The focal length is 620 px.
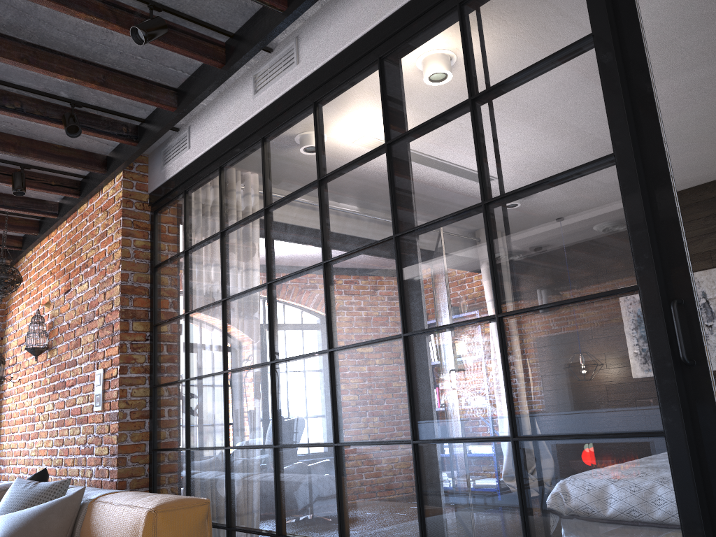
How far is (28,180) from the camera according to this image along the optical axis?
4247 millimetres

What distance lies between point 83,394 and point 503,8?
354 centimetres

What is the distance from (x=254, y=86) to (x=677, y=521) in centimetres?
264

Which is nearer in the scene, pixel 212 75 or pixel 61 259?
pixel 212 75

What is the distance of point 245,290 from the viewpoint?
3086 millimetres

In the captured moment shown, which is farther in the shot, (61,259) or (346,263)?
(61,259)

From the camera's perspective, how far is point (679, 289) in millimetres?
1592

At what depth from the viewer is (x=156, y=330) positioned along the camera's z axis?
385 cm

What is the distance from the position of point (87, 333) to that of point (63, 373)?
0.53 meters

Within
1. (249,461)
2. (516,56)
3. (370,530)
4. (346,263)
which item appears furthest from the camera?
(249,461)

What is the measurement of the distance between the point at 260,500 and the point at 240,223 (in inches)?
53.6

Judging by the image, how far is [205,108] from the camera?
3.58 m

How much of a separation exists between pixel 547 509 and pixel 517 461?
0.15 meters

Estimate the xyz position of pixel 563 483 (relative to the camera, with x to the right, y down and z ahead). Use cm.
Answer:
(58, 59, 174)

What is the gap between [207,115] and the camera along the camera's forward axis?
3.56m

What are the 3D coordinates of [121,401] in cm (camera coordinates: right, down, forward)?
(-141, 77, 368)

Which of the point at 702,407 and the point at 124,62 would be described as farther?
the point at 124,62

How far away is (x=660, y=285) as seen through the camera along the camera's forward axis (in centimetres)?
159

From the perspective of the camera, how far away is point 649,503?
5.12 ft

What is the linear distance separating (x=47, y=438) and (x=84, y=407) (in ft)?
2.64

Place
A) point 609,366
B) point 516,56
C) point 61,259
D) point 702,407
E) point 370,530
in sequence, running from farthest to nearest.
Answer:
point 61,259 > point 370,530 > point 516,56 > point 609,366 > point 702,407

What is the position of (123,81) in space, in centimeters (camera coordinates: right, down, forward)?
(-120, -98, 317)

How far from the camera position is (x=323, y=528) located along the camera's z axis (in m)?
2.48
